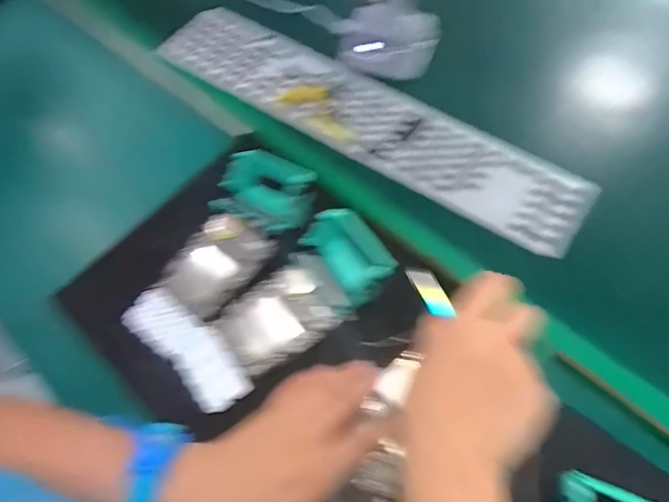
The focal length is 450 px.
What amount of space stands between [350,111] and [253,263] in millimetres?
203

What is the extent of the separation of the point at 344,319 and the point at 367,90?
0.862 feet

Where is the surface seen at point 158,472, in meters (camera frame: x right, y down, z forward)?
(-0.113, 0.142, 0.286)

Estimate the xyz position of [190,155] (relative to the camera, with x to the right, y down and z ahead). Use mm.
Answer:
(-230, -152, 711)

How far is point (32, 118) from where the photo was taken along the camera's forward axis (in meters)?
0.60

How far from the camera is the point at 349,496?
12.81 inches

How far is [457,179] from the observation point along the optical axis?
43.3 centimetres

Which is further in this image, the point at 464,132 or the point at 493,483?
the point at 464,132

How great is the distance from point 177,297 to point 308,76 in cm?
28.2

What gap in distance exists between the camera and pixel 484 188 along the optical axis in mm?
426

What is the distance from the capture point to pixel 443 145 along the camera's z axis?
448 millimetres

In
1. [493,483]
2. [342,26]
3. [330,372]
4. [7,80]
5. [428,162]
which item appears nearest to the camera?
[493,483]

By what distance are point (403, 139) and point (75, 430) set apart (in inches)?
14.77

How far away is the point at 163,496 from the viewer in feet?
0.93

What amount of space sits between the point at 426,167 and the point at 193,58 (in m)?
0.30

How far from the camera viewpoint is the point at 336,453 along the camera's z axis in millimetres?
297

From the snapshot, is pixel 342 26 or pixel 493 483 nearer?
pixel 493 483

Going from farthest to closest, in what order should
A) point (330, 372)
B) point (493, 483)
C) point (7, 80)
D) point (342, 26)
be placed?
point (7, 80) > point (342, 26) > point (330, 372) > point (493, 483)

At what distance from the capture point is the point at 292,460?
0.941ft

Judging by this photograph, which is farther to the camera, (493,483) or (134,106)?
(134,106)

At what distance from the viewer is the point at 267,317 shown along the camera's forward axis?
37.5 cm

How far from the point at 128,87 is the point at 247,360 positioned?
43.2cm

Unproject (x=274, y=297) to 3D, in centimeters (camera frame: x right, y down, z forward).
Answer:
(-5.2, 4.0, 38.4)
